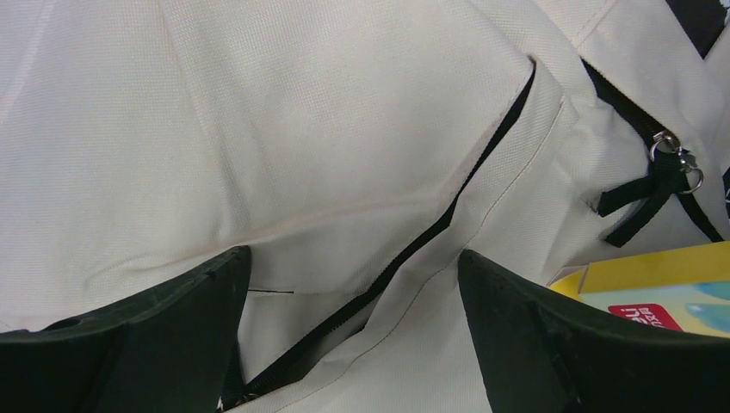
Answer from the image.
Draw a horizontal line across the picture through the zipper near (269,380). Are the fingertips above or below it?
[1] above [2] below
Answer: [1] above
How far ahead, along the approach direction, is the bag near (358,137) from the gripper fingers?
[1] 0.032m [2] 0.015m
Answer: [1] 0.032m
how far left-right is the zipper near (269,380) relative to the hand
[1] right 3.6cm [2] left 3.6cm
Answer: [2] left 3.6cm
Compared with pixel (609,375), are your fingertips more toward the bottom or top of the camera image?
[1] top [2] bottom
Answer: [1] top
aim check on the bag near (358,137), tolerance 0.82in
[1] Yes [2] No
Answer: [2] No
